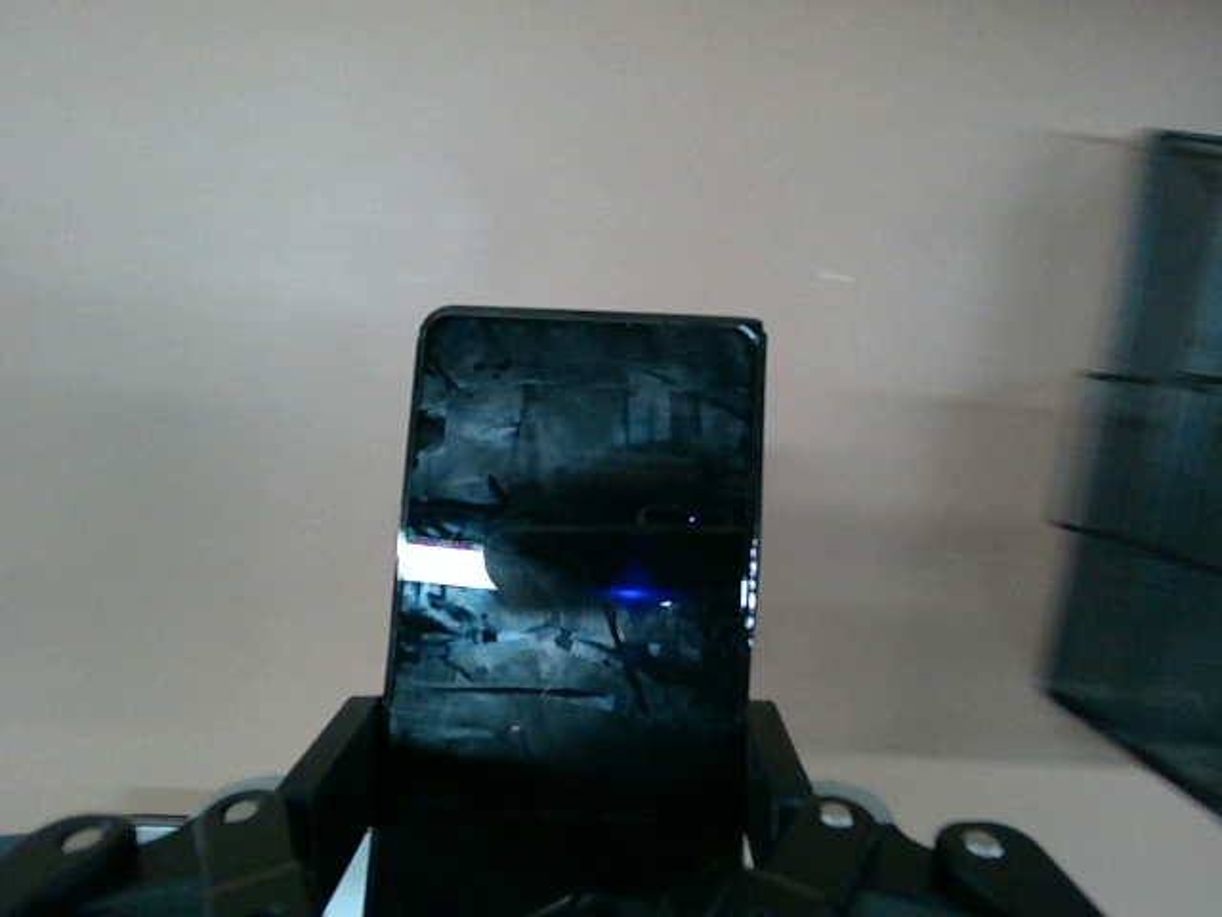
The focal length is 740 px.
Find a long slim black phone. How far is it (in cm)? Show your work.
Pixel: (575, 612)
Edges: (394, 606), (751, 628)
Span in the image = √((751 − 394)² + (628 − 606)²) = 358 px
Physical span ≈ 6.7 cm
Depth = focal length × physical span / span in the image = 740 × 6.7 / 358 = 13.8 cm
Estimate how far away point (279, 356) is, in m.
0.38
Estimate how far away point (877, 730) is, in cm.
43.7
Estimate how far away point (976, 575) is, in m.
0.43
